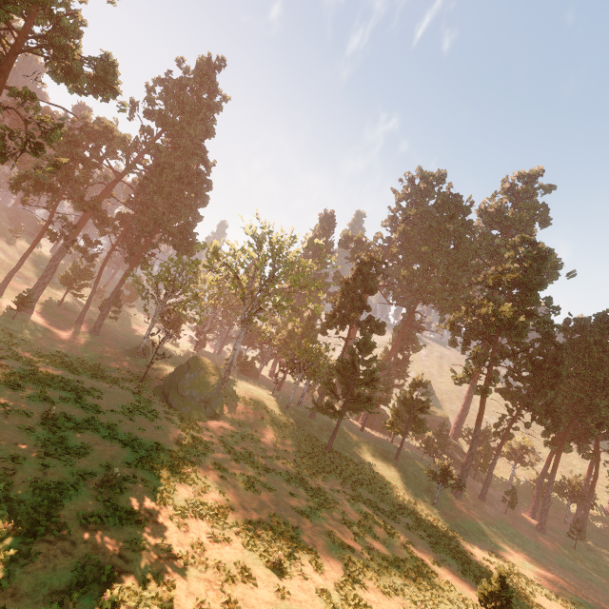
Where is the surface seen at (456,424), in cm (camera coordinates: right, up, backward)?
(2746, -2178, -5509)

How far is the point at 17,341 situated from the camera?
93.5 ft

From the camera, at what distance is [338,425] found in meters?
35.1

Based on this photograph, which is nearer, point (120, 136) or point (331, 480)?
point (331, 480)

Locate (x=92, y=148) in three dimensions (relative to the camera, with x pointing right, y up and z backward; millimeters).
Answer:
(-27639, 20310, -39750)

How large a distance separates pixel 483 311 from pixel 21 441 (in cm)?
4284

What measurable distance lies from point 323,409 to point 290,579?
71.7 feet

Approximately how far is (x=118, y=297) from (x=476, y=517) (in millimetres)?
54651

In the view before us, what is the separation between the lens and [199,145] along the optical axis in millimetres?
42406

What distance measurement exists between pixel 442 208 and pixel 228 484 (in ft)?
194

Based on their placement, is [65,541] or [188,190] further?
[188,190]

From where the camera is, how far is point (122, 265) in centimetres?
7838

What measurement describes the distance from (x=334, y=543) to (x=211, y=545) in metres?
8.65

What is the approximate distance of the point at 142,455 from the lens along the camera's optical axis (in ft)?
60.6

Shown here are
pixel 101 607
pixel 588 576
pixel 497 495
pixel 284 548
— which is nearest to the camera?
pixel 101 607

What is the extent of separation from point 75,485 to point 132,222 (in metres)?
33.8

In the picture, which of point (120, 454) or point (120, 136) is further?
point (120, 136)

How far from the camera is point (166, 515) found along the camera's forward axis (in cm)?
1455

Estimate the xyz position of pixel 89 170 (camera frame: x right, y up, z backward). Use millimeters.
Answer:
(-28364, 17672, -40250)

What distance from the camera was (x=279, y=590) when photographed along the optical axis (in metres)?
13.4

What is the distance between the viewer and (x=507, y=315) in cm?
3566

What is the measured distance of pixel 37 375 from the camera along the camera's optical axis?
22156mm

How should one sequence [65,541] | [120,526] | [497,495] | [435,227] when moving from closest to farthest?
[65,541] → [120,526] → [497,495] → [435,227]
